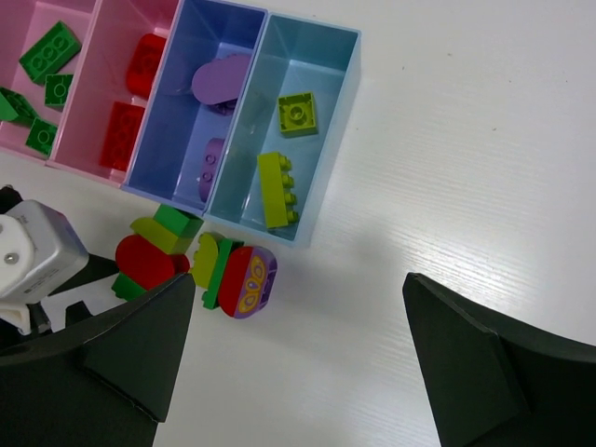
(1) Cutting the print down the middle and keeping only the right piece, would you still have most of the narrow pink bin at (121, 22)?
Solution: No
(2) Would a small rightward step of the gripper, as seen by the wrist camera, shrink its side-to-side gap to the green block at (52, 51)?
Solution: No
